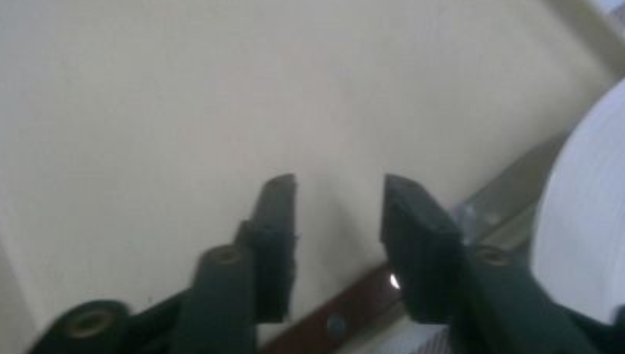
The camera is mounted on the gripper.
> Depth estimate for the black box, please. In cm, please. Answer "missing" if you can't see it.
missing
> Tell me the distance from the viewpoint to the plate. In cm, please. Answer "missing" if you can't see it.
11.1
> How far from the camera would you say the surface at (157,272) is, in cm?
12.8
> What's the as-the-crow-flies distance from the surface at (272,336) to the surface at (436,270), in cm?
7.4
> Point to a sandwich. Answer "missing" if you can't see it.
missing
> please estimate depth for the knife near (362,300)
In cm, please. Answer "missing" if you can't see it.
12.5
